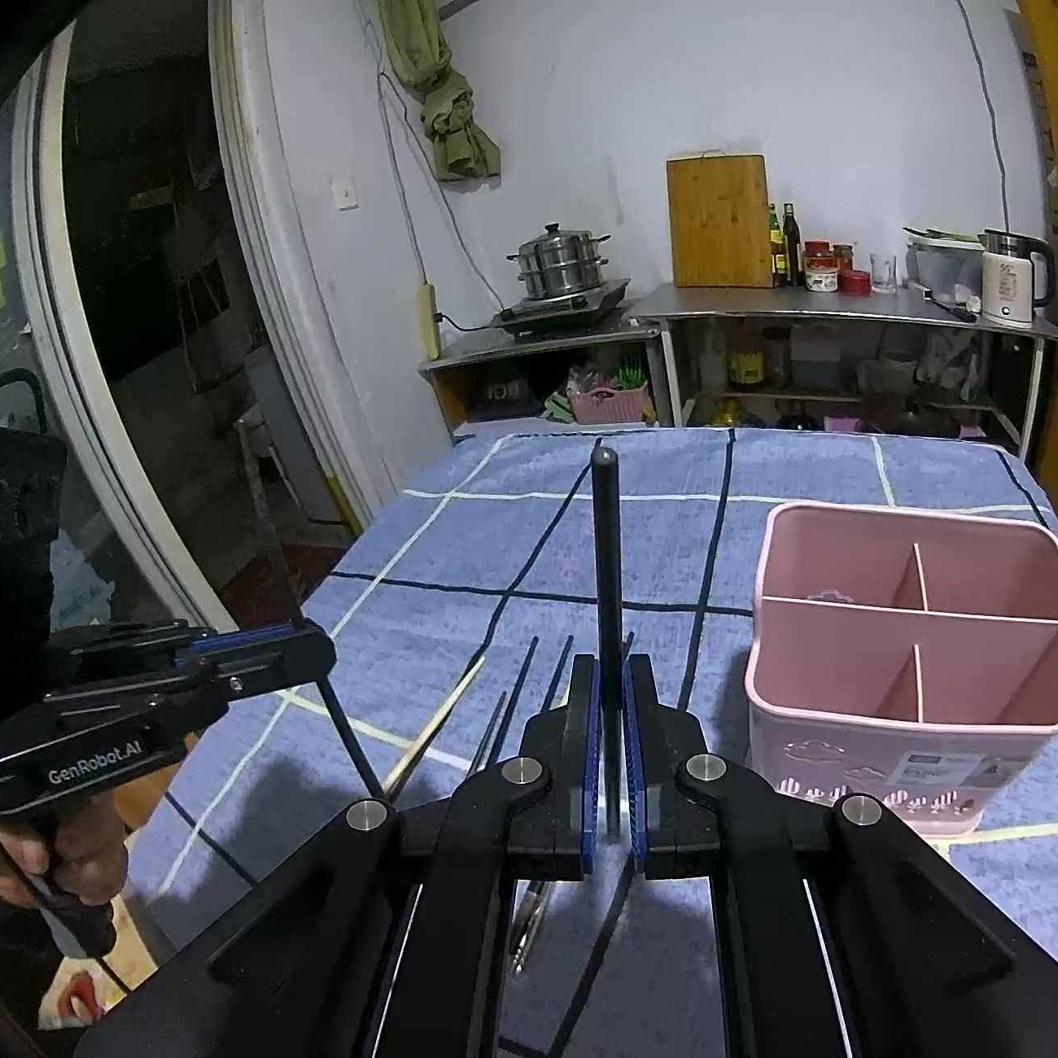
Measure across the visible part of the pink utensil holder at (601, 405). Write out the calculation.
Real span ≈ 20.7 cm
Edge pixels: (572, 407), (646, 402)
Apparent span = sqrt((646 - 572)^2 + (407 - 402)^2) = 74 px
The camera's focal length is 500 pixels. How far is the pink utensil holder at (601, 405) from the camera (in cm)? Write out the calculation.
Depth = focal length * real span / apparent span = 500 * 20.7 / 74 = 139.9 cm
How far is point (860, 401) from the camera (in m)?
1.319
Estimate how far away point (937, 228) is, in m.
1.046
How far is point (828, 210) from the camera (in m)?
1.156
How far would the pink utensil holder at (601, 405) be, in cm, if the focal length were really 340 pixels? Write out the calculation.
Depth = focal length * real span / apparent span = 340 * 20.7 / 74 = 95.1 cm
